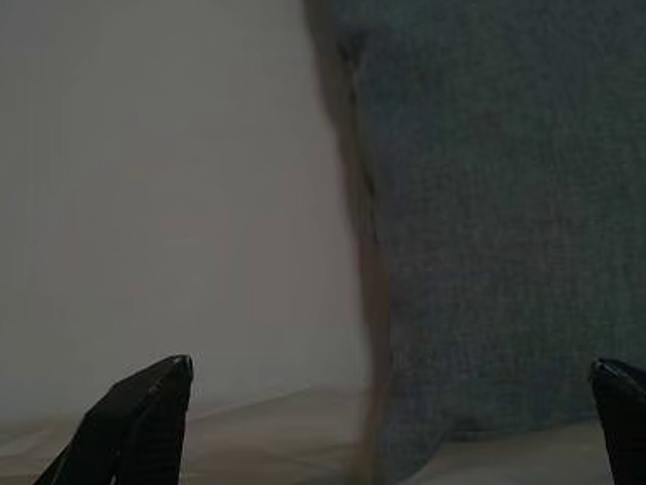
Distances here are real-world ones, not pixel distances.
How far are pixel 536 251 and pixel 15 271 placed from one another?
0.877 ft

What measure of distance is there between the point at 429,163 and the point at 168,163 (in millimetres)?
188

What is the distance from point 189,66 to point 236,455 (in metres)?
0.231

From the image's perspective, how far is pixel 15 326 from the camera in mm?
336

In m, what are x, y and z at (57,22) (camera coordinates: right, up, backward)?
(-0.175, 0.145, -0.461)

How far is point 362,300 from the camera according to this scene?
12.27 inches

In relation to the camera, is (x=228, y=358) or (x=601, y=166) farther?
(x=228, y=358)

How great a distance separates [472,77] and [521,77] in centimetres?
1.7

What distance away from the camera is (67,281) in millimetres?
345

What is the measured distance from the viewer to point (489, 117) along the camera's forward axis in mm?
235

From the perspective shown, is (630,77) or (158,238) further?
(158,238)

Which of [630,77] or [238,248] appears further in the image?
[238,248]

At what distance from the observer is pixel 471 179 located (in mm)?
226

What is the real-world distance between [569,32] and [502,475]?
235 millimetres

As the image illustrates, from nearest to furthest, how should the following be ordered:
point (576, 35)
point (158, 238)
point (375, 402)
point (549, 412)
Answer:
point (549, 412)
point (576, 35)
point (375, 402)
point (158, 238)

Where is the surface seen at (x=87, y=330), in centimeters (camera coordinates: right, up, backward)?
(-11.4, -4.3, -32.8)

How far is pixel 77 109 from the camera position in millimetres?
411

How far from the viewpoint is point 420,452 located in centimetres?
23.2

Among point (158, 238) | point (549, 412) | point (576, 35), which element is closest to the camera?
point (549, 412)

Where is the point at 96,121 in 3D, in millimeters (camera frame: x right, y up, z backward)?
(-132, 70, -403)

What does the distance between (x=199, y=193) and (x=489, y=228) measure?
18.7 centimetres

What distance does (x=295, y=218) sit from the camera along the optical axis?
34.2 cm

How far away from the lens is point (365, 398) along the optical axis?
0.302 metres
